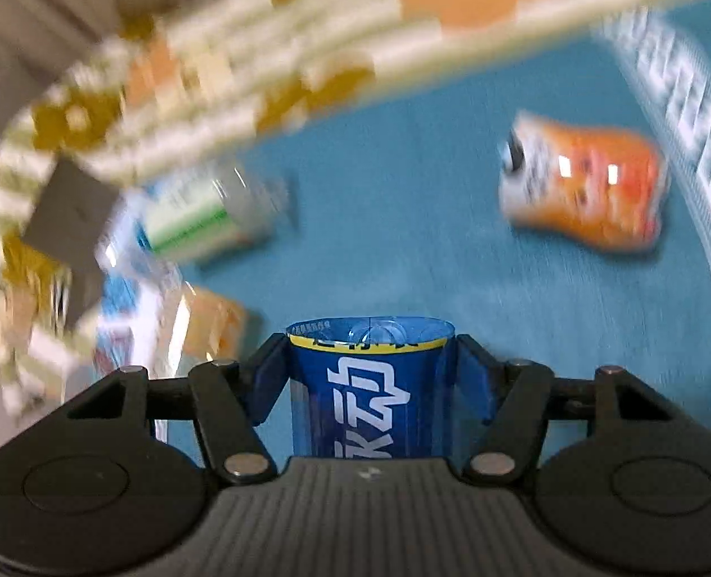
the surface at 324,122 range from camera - 330 mm.
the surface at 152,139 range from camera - 882 mm.
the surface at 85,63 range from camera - 1147 mm.
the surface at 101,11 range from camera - 1078 mm.
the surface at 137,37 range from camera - 1186 mm.
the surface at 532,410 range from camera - 73 mm.
